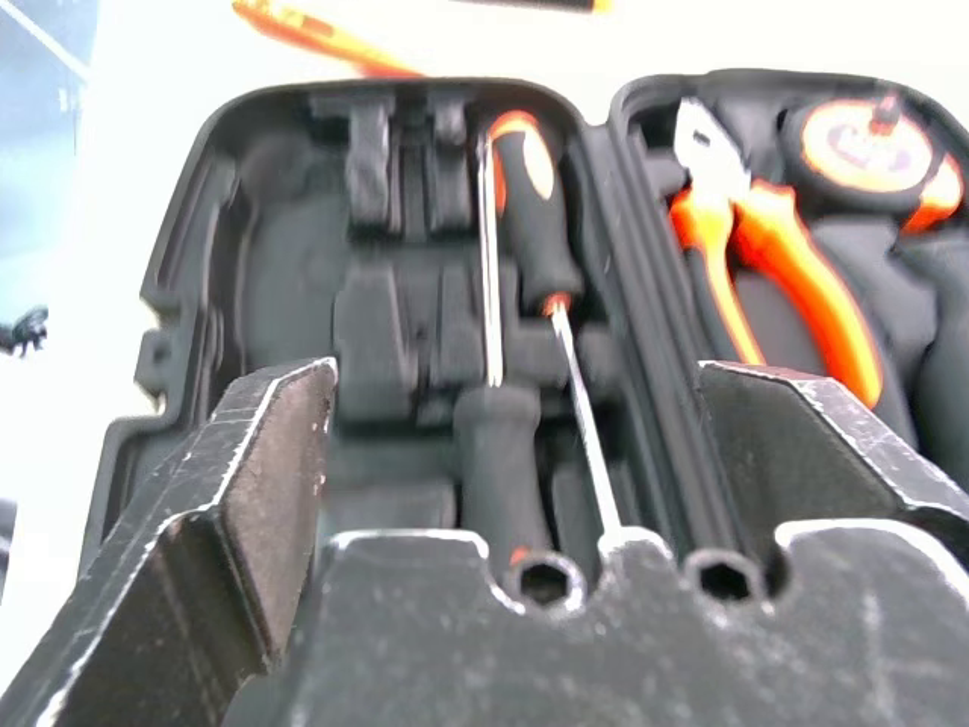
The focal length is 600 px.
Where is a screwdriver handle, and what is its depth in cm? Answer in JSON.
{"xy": [530, 200], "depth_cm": 20.2}
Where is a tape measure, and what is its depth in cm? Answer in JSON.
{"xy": [856, 152], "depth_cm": 22.0}
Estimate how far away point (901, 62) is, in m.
0.307
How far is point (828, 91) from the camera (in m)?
0.241
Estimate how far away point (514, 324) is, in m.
0.181
